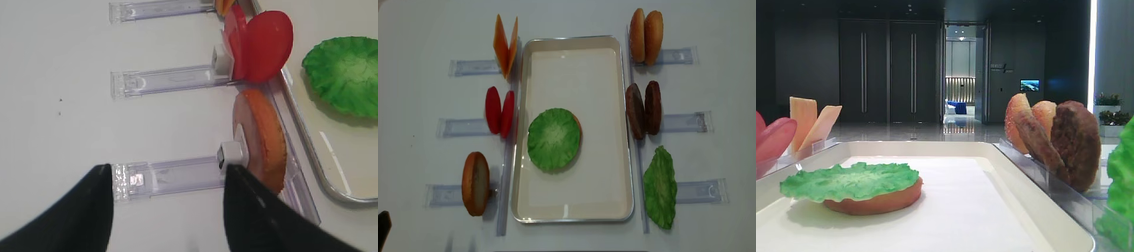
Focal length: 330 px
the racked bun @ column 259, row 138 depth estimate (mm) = 246
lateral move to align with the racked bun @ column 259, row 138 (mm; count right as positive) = +71
